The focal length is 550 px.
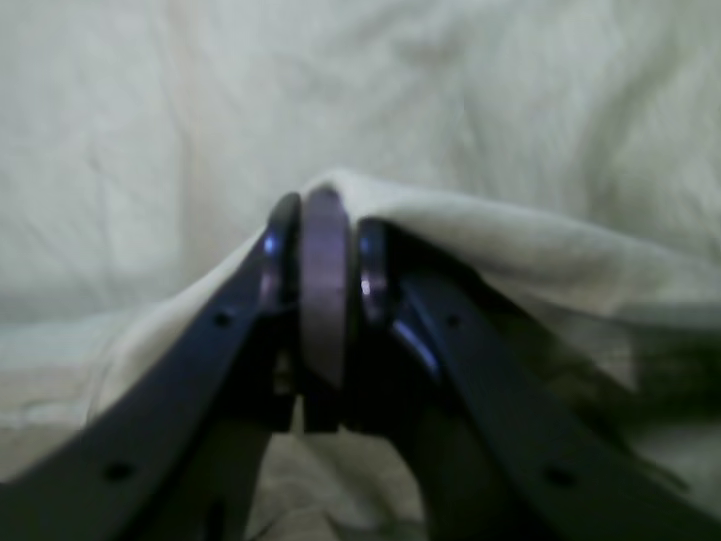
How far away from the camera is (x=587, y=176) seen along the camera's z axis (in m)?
0.160

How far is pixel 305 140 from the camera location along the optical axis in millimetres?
203

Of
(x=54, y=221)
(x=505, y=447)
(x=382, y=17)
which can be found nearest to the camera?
(x=505, y=447)

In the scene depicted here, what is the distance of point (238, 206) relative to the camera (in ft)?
0.710

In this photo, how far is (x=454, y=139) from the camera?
18.0 cm

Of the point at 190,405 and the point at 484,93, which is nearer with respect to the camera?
the point at 190,405

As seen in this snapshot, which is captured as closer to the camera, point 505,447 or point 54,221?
point 505,447

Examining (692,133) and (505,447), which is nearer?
(505,447)

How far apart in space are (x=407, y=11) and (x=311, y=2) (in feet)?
0.125

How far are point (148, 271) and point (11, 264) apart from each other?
10.0 cm

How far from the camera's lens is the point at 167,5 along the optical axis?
0.231 m

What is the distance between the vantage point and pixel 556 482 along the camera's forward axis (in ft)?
0.189

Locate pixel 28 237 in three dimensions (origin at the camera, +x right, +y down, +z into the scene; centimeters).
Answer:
(-17.0, -1.7, 27.4)

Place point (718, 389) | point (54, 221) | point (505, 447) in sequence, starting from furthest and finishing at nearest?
point (54, 221), point (718, 389), point (505, 447)

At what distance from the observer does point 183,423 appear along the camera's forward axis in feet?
0.209

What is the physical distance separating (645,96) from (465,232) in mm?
83

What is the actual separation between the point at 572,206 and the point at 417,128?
2.23 inches

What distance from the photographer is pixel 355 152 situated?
0.640 feet

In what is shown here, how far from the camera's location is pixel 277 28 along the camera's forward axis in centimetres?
20.6

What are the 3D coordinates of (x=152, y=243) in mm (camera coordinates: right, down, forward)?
(-91, -12, 236)

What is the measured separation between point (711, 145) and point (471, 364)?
0.389 ft

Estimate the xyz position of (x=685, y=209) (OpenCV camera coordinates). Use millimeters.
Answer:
(88, -16, 152)

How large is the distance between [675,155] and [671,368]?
2.38 inches
